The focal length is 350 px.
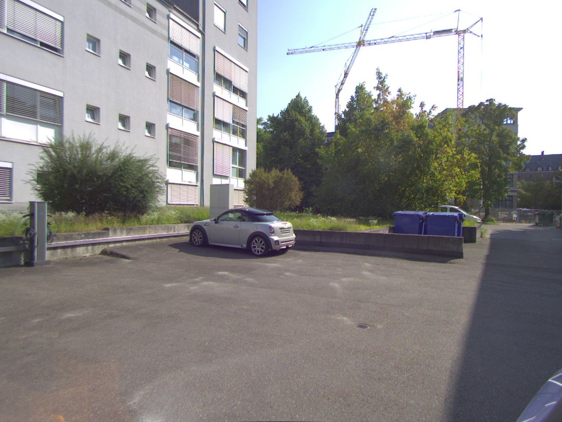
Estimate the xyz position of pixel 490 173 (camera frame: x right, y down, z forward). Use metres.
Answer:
(24.69, -4.28, 41.12)

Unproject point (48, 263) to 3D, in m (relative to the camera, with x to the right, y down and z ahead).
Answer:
(-5.54, 1.19, 8.30)

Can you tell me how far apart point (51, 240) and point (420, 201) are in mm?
18643

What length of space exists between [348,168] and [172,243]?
39.4ft

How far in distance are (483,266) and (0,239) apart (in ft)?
37.3

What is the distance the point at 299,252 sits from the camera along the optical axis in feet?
36.3

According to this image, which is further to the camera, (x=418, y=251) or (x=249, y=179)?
(x=249, y=179)

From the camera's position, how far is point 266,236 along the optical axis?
33.7 ft

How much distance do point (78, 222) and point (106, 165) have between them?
2.43 metres

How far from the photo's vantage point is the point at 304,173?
3654cm

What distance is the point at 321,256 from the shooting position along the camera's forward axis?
10284mm

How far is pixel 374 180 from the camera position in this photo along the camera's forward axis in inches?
794

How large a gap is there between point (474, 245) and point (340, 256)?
284 inches

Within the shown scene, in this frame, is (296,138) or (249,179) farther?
(296,138)

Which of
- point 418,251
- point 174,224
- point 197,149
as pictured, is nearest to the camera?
point 418,251

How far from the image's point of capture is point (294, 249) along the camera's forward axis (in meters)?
11.6

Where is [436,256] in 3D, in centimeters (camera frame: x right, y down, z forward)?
(432, 122, 973)

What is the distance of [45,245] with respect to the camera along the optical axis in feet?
27.3

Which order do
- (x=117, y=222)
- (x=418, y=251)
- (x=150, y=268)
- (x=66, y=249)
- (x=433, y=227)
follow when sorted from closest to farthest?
(x=150, y=268), (x=66, y=249), (x=418, y=251), (x=117, y=222), (x=433, y=227)

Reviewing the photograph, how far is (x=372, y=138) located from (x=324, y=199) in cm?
544

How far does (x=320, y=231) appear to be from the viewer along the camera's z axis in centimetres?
1211

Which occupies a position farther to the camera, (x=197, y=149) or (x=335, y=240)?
(x=197, y=149)

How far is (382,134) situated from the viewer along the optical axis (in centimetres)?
1955
